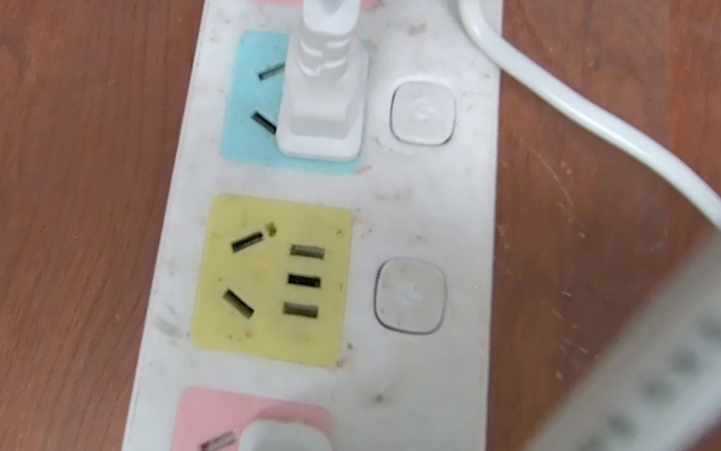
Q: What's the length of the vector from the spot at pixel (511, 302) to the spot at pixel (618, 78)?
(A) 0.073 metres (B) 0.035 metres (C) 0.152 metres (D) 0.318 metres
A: A
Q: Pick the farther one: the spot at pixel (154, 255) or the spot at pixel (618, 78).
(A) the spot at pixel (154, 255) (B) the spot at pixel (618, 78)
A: B
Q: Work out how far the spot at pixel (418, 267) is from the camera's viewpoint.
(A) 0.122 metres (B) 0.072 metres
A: A
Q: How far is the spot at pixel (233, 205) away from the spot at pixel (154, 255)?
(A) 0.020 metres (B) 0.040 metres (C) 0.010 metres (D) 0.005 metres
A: B
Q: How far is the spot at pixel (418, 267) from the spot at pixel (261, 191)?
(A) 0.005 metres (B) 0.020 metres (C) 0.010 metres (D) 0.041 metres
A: D
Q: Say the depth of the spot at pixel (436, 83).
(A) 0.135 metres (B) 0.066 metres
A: A
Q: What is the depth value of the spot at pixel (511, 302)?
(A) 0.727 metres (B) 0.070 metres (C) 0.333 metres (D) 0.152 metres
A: D
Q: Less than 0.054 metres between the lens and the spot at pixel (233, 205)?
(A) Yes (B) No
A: B
